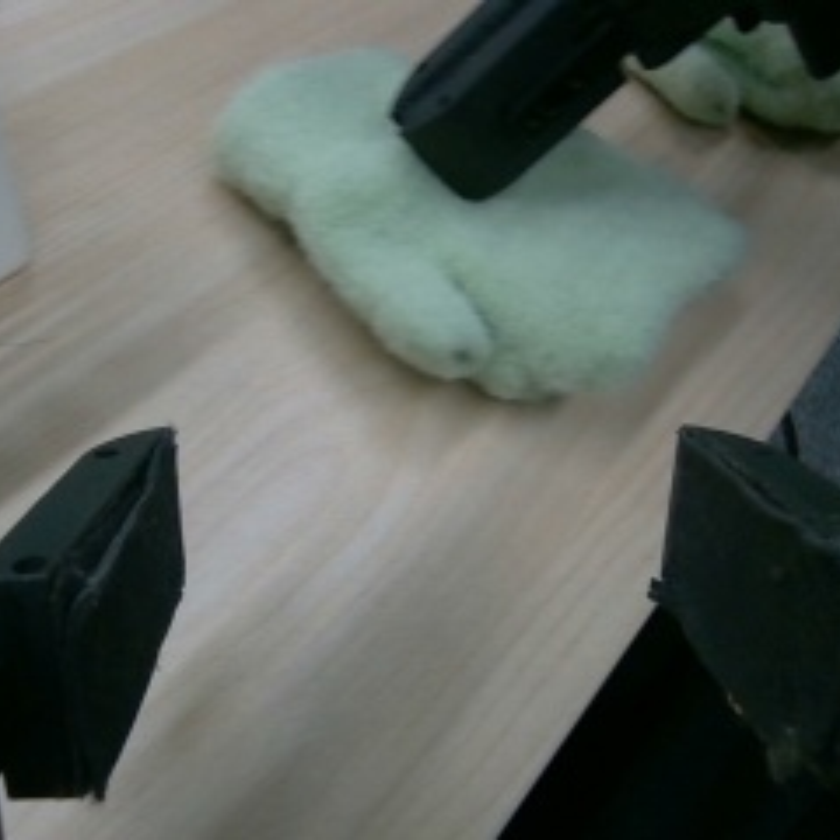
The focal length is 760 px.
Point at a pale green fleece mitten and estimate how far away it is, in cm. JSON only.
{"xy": [519, 288], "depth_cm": 15.0}
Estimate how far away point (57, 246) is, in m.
0.167
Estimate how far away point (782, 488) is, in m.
0.079
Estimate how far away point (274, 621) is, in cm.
12.9
